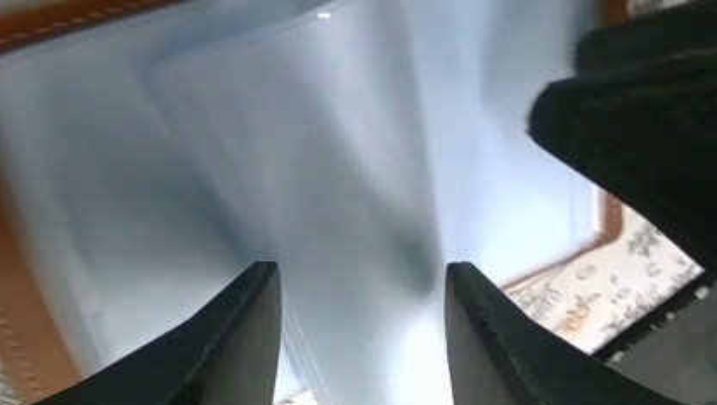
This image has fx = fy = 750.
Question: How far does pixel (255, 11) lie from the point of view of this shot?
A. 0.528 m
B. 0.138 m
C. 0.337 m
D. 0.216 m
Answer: B. 0.138 m

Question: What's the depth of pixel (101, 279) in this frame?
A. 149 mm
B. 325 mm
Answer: A. 149 mm

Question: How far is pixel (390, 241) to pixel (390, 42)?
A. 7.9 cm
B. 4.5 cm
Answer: B. 4.5 cm

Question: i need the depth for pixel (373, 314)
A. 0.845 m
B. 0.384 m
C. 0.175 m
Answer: C. 0.175 m

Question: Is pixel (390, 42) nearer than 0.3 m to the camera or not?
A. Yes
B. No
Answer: A. Yes

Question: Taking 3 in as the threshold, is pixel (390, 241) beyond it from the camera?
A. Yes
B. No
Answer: A. Yes

